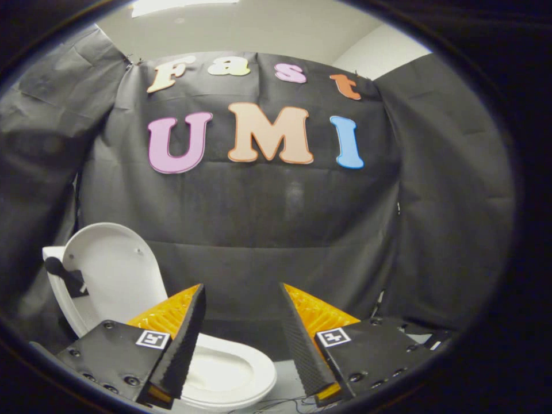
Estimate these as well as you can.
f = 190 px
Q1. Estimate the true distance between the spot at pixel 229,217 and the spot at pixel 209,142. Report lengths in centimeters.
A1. Roughly 34.7cm.

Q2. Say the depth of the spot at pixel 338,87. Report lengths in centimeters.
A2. Roughly 79.2cm from the viewpoint.

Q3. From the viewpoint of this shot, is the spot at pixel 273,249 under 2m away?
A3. Yes

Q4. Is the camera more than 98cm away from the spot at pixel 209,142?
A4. No

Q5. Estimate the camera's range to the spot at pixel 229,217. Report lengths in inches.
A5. Estimated at 26.8in.

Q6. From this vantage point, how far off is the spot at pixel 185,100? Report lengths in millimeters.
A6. The camera is 654mm from the spot at pixel 185,100.

